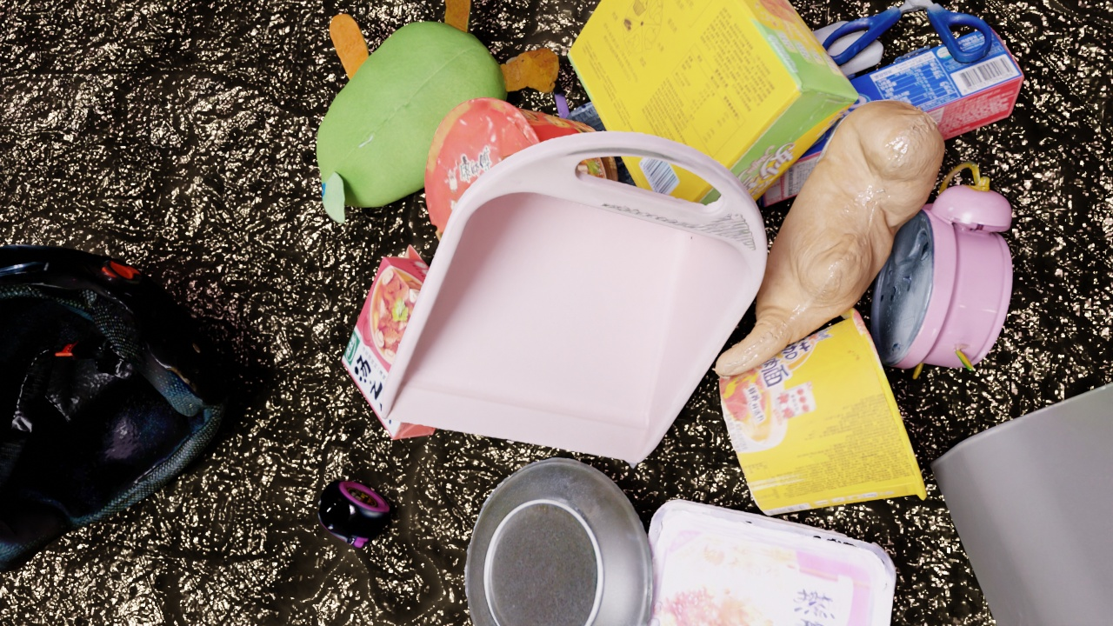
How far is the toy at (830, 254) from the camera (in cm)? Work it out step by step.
Edges: (893, 100), (735, 375)
Actual span ≈ 22.8 cm
Span in the image = √((893 − 735)² + (375 − 100)²) = 317 px
Focal length ≈ 800 px
Depth = focal length × actual span / span in the image = 800 × 22.8 / 317 = 57.5 cm
